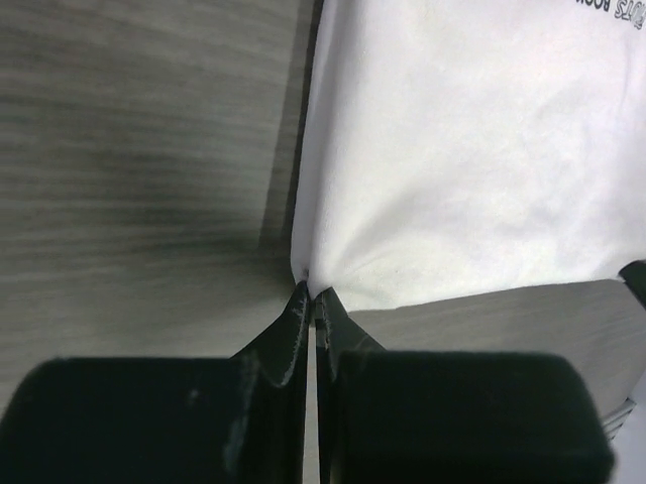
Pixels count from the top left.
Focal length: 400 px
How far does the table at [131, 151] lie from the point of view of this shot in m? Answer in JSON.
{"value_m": 0.104}

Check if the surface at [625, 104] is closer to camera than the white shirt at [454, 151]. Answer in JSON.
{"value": false}

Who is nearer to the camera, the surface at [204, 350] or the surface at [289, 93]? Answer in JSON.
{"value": "surface at [289, 93]"}

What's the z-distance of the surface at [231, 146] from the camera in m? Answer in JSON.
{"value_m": 0.117}

